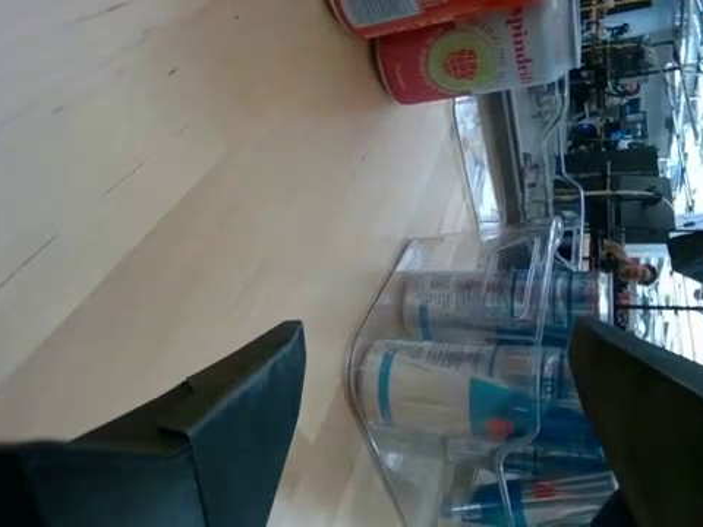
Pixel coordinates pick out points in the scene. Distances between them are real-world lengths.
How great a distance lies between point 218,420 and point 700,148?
4908 millimetres

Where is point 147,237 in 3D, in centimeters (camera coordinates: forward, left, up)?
(16.5, 6.8, 0.9)

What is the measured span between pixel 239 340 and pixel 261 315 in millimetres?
17

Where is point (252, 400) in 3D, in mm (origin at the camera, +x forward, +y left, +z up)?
(76, 15, -22)

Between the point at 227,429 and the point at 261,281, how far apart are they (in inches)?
5.86

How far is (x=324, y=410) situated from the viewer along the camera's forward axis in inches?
10.22

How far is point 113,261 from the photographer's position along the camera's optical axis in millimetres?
154

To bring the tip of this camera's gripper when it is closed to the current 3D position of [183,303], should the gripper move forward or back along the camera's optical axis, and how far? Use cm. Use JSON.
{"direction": "forward", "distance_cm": 7.0}

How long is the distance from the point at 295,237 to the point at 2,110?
0.128m

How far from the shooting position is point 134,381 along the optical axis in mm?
160

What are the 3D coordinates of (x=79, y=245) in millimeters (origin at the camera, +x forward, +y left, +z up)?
(145, 79, 5)

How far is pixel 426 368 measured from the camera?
0.261 metres

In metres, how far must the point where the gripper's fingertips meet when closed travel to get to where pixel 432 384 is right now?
0.157

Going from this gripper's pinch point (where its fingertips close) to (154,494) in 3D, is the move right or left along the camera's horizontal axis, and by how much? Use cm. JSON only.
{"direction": "left", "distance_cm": 4.0}

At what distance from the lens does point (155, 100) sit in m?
0.168

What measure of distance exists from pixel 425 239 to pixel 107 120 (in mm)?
258

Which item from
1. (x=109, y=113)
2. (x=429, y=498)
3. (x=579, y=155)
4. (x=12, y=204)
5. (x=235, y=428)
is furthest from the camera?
(x=579, y=155)

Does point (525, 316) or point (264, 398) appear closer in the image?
point (264, 398)

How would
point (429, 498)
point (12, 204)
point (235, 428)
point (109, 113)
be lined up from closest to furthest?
point (235, 428) < point (12, 204) < point (109, 113) < point (429, 498)

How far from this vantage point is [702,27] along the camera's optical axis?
389.8cm

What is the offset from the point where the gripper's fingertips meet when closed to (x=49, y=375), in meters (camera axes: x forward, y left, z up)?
(0.030, 0.103, -0.013)

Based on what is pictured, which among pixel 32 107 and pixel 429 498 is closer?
pixel 32 107

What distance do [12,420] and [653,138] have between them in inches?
190.18

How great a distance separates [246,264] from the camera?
0.207m

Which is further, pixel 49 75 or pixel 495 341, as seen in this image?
pixel 495 341

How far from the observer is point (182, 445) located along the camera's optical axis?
0.058m

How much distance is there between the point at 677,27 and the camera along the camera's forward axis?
12.036 ft
